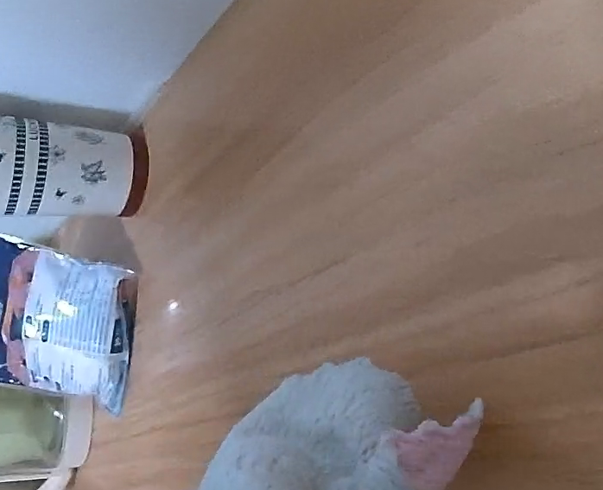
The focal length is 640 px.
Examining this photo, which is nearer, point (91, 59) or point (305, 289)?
point (305, 289)

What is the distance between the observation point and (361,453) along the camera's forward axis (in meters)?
0.14

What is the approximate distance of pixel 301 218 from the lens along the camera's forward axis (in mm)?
298

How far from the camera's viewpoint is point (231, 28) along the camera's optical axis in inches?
14.75

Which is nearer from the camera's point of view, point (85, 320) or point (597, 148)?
point (597, 148)

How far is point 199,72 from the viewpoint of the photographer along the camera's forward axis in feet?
1.35

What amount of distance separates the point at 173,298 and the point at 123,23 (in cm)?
18.4

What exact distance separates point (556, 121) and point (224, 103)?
0.23 m

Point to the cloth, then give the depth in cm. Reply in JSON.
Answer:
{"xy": [315, 478], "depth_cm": 13.3}

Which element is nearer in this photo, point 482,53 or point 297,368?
point 482,53

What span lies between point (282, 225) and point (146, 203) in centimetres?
20.0

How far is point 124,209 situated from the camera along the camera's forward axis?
48.2 cm

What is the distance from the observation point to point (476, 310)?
20.4 cm

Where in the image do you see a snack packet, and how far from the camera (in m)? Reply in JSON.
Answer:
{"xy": [47, 314], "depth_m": 0.457}

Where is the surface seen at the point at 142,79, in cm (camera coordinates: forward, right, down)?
(44.5, -11.1, -12.3)

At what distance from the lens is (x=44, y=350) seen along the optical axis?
46.5 cm

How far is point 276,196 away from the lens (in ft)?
1.04

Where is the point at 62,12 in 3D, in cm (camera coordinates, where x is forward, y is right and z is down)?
(35.8, -14.0, -14.9)

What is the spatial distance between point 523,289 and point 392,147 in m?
0.08
